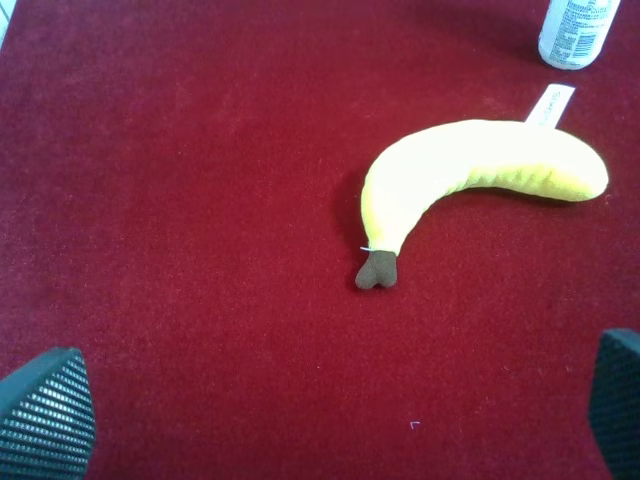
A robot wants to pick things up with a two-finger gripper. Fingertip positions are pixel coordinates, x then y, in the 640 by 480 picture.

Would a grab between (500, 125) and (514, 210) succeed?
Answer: Yes

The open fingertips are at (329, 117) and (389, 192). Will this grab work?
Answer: No

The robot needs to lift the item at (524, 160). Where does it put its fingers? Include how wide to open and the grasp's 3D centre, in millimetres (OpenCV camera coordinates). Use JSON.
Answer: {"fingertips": [[391, 139], [462, 217]], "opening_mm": 84, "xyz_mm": [73, -46, 434]}

